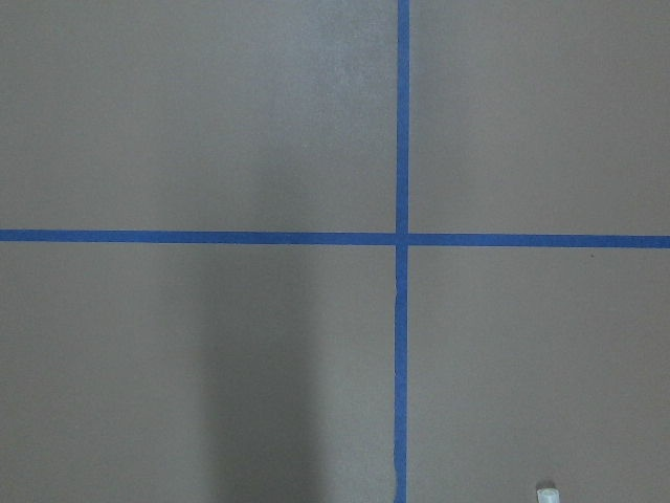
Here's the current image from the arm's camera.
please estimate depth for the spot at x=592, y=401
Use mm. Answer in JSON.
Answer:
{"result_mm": 384}
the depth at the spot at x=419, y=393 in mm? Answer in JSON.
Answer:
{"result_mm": 389}
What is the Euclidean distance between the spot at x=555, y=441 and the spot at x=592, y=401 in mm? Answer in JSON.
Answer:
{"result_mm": 43}
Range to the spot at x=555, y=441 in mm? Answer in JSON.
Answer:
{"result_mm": 383}
